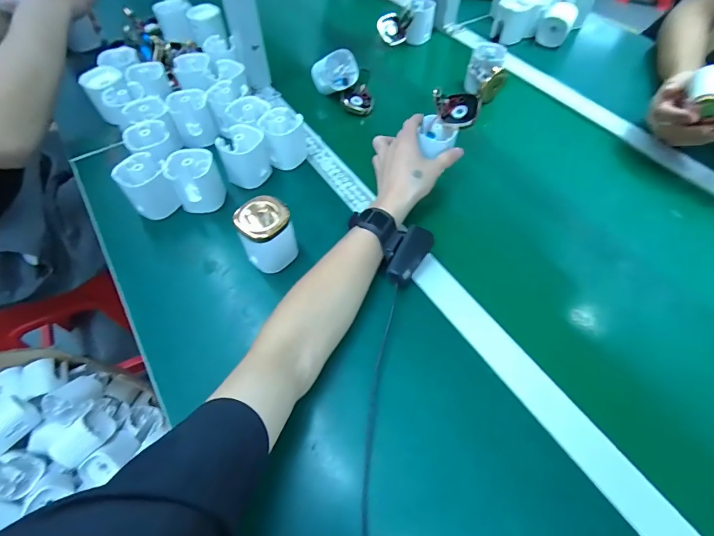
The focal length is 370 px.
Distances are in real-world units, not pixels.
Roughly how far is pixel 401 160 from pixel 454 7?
501mm

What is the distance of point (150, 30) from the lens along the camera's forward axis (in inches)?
28.90

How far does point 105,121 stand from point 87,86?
56 millimetres

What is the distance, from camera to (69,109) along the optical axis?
0.574 metres

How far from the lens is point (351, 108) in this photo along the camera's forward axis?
62.6 centimetres

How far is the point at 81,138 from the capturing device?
574 millimetres

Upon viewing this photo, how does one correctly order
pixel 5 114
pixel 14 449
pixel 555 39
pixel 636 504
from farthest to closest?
pixel 555 39
pixel 14 449
pixel 5 114
pixel 636 504

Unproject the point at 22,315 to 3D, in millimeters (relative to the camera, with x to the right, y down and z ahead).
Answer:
(-644, 91, 709)

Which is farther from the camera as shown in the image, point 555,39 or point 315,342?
point 555,39

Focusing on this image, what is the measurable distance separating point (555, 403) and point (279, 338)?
278mm

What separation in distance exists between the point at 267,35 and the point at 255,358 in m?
1.045

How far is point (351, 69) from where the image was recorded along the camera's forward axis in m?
0.608

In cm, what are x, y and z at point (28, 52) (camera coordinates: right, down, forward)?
(-47.7, -31.3, 53.4)

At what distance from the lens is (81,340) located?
3.927 feet

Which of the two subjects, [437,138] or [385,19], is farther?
[385,19]

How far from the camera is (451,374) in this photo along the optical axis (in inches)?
15.29

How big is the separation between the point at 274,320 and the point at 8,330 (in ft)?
2.448

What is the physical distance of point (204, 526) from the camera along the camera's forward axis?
0.199m

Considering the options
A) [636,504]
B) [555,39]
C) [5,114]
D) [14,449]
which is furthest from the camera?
[555,39]

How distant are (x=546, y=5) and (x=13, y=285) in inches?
43.56

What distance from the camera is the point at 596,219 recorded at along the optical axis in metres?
0.533

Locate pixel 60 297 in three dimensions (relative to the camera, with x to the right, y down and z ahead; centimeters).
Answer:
(-57.2, 5.8, 71.1)

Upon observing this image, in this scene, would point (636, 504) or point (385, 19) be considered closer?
point (636, 504)
